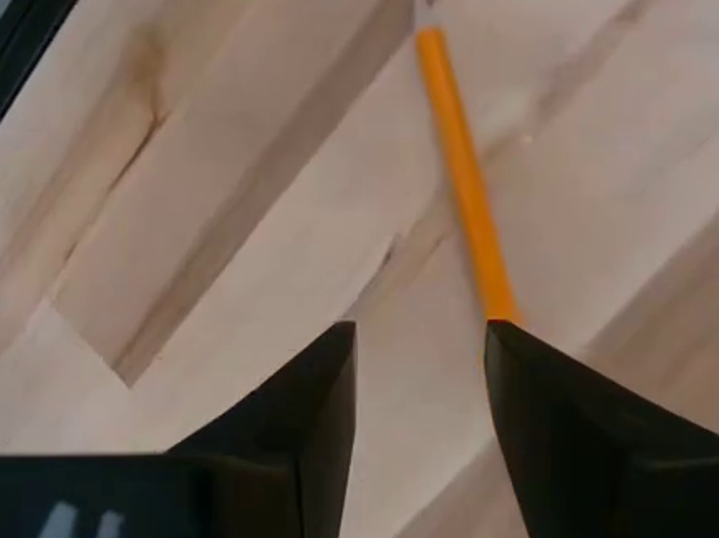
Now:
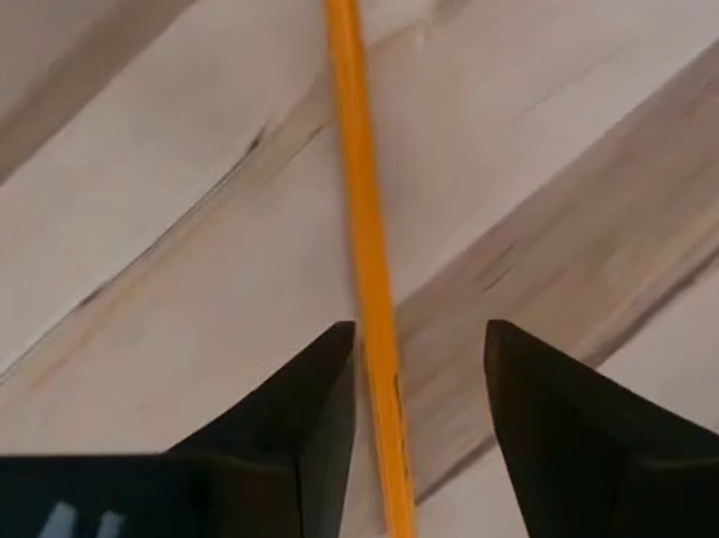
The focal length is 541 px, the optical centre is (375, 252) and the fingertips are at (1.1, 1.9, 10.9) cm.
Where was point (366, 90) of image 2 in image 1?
[482, 194]
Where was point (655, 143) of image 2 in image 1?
out of view
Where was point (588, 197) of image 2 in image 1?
out of view
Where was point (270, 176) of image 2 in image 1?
[405, 283]
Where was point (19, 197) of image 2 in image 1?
[200, 325]
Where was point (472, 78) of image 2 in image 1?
[583, 166]
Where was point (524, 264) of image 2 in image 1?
[665, 335]
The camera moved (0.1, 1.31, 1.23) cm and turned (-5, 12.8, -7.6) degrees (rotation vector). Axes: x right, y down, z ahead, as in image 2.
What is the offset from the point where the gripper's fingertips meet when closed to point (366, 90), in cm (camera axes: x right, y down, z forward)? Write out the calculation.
In image 1: (482, 194)
Lens distortion: small
With the camera's turn undone = (482, 194) rotated by (5, -12.8, 7.6) degrees = (370, 154)
Parallax in y = 154 - 90 = 64 px
Pixels from centre = 154 - 252 = -98 px
Depth = (focal length * move down - pixels from centre * move ahead) / parallax = (541 * 1.31 - (-98) * 1.23) / 64 = (708.71 - (-120.54)) / 64 = 829.25 / 64 = 13.0 cm
Right of the camera = (x - centre x) * depth / focal length = (366 - 375) * 13.0 / 541 = -0.2 cm
Down from the camera = (y - centre y) * depth / focal length = (90 - 252) * 13.0 / 541 = -3.9 cm
Offset = (right, down, depth) - fingertips = (-0.2, -3.9, 13.0) - (1.1, 1.9, 10.9) = (-1.3, -5.8, 2.1) cm
Is that point where the fingertips would close? no
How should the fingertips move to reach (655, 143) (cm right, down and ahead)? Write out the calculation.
In image 1: out of view, so can't triangulate
Estimated depth ≈ 12.8 cm
Right of the camera = (x - centre x) * depth / focal length = (655 - 375) * 12.8 / 541 = 6.6 cm
Down from the camera = (y - centre y) * depth / focal length = (143 - 252) * 12.8 / 541 = -2.6 cm
Offset = (right, down, depth) - fingertips = (6.6, -2.6, 12.8) - (1.1, 1.9, 10.9) = (5.5, -4.5, 1.9) cm
Is that point where the fingertips would close? no
